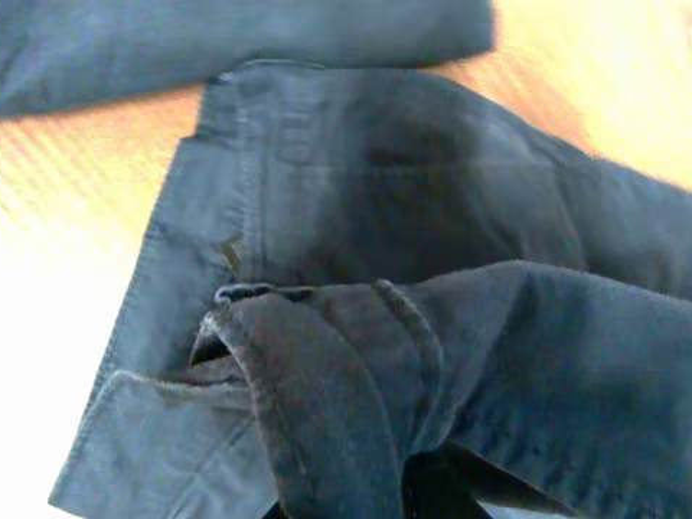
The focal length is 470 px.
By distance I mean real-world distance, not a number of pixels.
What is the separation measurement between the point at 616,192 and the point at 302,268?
207 millimetres

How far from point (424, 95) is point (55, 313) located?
0.203m

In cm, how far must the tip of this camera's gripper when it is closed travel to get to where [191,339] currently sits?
13.2

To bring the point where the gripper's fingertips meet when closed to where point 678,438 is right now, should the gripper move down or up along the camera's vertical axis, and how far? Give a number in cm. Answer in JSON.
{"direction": "down", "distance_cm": 3.5}

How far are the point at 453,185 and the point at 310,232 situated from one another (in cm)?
8.3

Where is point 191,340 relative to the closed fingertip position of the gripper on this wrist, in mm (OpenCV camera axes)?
(-71, 1, 111)

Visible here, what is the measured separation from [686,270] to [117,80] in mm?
349

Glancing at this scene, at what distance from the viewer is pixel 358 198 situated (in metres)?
0.238

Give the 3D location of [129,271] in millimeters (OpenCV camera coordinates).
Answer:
(-94, 5, 208)

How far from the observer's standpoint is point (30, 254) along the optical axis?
19.8cm

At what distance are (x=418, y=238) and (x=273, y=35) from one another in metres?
0.120

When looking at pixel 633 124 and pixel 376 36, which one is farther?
pixel 633 124

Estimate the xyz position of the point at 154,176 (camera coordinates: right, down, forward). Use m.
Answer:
(-0.085, -0.037, 0.214)

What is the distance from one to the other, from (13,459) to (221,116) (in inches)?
6.58

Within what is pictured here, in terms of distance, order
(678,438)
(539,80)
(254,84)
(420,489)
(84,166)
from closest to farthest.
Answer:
(420,489)
(678,438)
(84,166)
(254,84)
(539,80)

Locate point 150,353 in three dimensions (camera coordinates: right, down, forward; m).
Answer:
(-0.083, 0.040, 0.204)

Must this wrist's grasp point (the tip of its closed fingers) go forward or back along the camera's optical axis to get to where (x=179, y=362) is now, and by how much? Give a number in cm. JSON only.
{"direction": "forward", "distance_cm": 10.9}

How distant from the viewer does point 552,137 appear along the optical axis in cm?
27.7

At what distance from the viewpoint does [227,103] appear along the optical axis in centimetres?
22.5

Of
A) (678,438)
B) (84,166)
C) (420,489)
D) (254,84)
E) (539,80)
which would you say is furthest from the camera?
(539,80)

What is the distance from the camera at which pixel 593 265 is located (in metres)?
0.274

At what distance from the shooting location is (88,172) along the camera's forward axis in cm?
20.6

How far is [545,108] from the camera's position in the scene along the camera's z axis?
0.277 metres

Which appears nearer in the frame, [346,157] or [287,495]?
[287,495]

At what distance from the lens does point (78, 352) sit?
20.1cm

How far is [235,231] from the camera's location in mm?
220

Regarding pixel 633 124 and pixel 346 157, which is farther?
pixel 633 124
